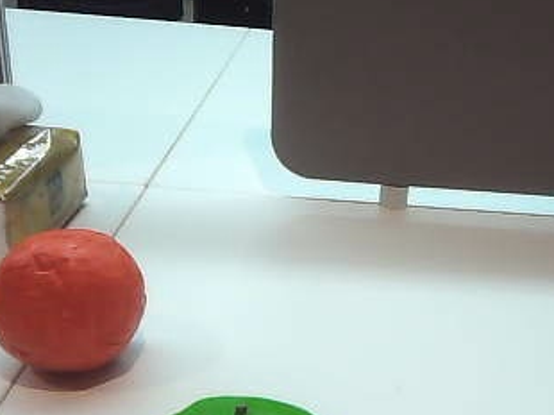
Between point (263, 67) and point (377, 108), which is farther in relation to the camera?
point (263, 67)

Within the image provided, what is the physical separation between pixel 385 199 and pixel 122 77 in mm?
451

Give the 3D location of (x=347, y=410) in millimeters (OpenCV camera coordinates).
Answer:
(35, 102, 403)

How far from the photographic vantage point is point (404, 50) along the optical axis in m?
0.606

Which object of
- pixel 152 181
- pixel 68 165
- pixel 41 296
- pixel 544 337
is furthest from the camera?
pixel 152 181

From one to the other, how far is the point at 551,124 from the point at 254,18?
2928 millimetres

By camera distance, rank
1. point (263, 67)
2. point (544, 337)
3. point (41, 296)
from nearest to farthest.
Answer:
point (41, 296)
point (544, 337)
point (263, 67)

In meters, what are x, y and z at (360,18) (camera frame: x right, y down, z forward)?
(0.061, -0.138, 0.601)

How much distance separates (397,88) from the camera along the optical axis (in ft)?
2.028

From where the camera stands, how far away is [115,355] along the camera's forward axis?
42.6 centimetres

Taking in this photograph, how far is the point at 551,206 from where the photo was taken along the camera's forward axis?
2.211ft

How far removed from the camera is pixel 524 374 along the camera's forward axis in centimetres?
43.4

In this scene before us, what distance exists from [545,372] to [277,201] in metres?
0.292

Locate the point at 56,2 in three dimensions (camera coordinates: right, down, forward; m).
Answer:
(-0.771, -0.723, 3.097)

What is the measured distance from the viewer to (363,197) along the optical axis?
2.224 ft

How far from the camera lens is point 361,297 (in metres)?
0.515

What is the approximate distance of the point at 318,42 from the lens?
0.611 metres

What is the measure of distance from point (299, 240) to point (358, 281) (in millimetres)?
75

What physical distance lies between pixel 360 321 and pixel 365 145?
0.634ft

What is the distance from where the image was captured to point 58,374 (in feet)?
1.420

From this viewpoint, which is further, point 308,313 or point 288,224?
point 288,224

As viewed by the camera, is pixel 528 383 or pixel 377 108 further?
pixel 377 108

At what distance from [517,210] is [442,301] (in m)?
0.189
